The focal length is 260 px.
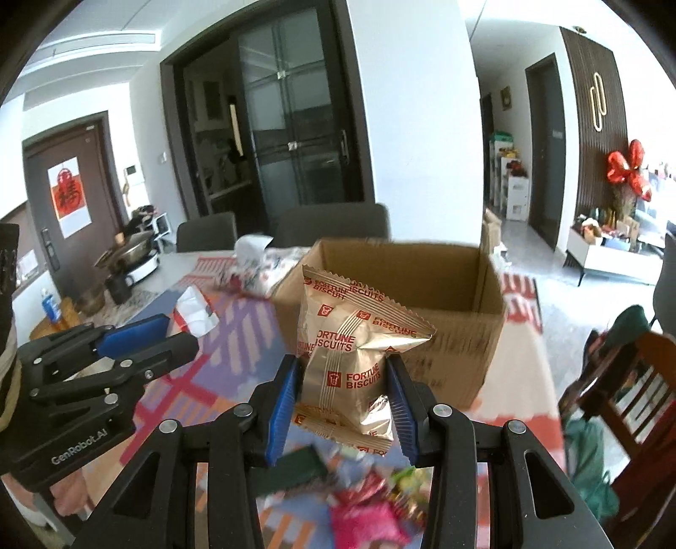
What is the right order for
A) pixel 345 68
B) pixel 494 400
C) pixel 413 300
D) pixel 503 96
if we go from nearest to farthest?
pixel 494 400 → pixel 413 300 → pixel 345 68 → pixel 503 96

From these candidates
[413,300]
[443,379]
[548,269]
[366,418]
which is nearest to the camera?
[366,418]

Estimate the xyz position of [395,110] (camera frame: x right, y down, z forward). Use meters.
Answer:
(0.267, -0.904, 1.056)

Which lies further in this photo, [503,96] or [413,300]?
[503,96]

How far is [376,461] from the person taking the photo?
233 millimetres

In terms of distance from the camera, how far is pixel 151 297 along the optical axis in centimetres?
65.1

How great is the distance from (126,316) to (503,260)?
1.89 m

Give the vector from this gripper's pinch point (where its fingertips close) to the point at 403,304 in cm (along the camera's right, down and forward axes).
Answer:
(9.1, -1.6, 25.1)

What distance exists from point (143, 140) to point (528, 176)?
13.999 feet

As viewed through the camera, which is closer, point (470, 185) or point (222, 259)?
point (222, 259)

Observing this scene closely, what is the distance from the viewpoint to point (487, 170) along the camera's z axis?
10.940 feet

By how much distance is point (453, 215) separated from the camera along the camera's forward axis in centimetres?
127.7

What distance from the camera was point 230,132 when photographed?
2695 mm

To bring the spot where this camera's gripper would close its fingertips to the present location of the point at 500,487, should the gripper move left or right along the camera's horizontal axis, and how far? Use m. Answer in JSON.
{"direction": "right", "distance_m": 0.044}

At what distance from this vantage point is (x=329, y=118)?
49.69 inches

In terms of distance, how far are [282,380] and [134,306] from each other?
820mm

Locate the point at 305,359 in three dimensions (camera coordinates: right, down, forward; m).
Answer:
(-0.015, 0.028, 0.105)

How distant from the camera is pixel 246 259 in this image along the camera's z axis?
58.6 cm

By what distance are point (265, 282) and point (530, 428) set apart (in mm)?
522

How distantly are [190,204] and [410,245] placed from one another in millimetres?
2098

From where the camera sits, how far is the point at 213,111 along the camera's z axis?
2.10 m

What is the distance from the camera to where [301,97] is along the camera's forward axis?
1224 millimetres

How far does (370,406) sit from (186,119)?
2.38 metres

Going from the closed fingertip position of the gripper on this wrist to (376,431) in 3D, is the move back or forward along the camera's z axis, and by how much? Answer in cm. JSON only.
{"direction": "back", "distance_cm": 2.3}

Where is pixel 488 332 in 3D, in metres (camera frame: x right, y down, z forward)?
(0.123, 0.035, 0.192)

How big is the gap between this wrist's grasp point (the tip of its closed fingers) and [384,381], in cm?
3.1

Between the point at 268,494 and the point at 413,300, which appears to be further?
the point at 413,300
